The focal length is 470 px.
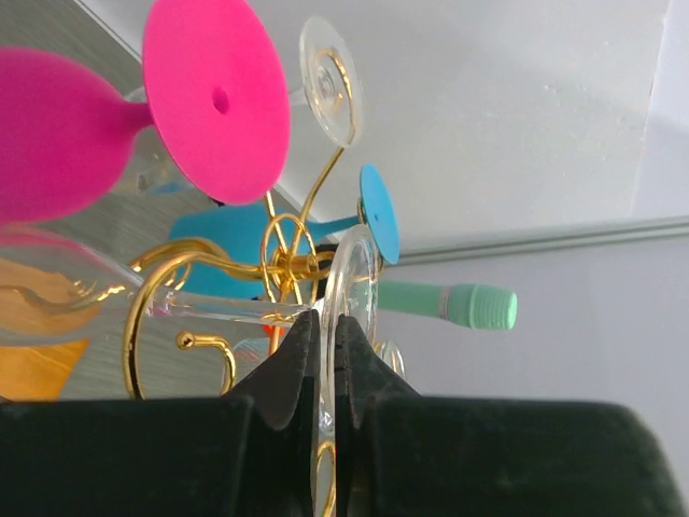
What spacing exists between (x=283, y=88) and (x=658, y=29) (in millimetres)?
537

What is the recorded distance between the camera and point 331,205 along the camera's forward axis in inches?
36.37

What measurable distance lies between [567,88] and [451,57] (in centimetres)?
16.7

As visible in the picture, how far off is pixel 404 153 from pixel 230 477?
759mm

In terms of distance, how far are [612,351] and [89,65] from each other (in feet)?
3.105

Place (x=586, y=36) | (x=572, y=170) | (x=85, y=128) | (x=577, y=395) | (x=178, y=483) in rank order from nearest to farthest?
(x=178, y=483) → (x=85, y=128) → (x=586, y=36) → (x=572, y=170) → (x=577, y=395)

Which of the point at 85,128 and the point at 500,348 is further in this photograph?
the point at 500,348

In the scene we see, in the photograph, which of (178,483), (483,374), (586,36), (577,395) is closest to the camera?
(178,483)

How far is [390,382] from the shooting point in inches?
3.42

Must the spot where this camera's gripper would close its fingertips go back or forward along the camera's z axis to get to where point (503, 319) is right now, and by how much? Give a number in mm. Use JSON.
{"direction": "forward", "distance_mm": 291}

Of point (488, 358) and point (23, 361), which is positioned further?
point (488, 358)

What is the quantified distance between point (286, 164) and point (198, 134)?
26.66 inches

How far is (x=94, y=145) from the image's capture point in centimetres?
17.9

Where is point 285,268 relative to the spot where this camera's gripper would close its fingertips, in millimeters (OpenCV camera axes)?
(-22, -14, 84)

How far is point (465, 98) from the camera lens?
2.099 ft

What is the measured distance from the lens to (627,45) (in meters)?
0.548

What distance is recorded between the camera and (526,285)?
0.987 metres

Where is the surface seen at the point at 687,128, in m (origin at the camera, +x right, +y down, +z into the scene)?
(0.488, -0.185, 0.669)

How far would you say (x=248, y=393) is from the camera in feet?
0.261

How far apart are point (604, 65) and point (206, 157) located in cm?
59.7

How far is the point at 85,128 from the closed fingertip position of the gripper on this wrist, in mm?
120

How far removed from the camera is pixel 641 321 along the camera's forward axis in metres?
0.871

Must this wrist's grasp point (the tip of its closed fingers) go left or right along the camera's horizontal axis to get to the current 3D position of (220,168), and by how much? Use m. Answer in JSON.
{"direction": "left", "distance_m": 0.035}

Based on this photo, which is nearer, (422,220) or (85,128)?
(85,128)

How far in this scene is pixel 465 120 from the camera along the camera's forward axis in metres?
0.679

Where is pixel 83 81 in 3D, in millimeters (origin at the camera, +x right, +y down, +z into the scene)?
(-105, -71, 183)

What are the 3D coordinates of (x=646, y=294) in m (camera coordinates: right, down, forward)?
(0.569, 0.068, 0.885)
